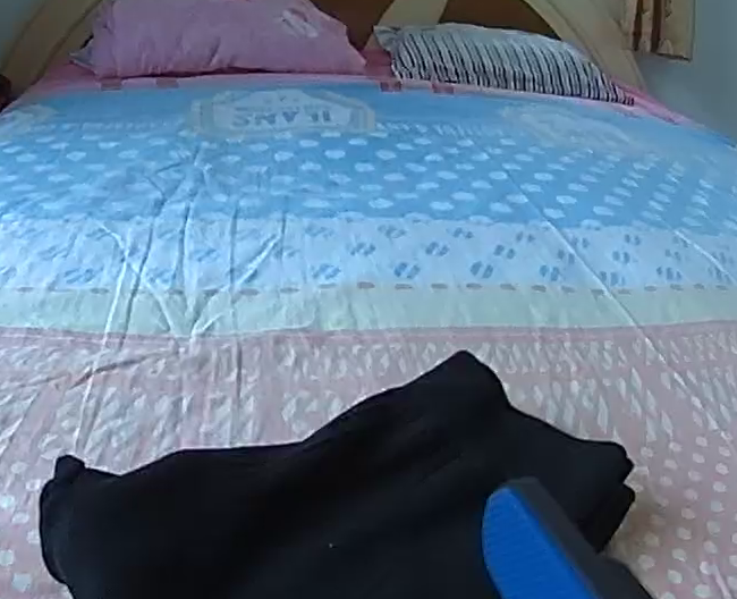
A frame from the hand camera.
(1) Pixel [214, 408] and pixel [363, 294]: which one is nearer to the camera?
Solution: Pixel [214, 408]
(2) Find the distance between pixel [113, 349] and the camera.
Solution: 47.8 centimeters
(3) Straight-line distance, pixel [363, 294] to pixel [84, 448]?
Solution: 28.2 centimeters
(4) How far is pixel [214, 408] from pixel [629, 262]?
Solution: 49.6 centimeters
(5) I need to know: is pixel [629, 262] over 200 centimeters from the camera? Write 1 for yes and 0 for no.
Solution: 0
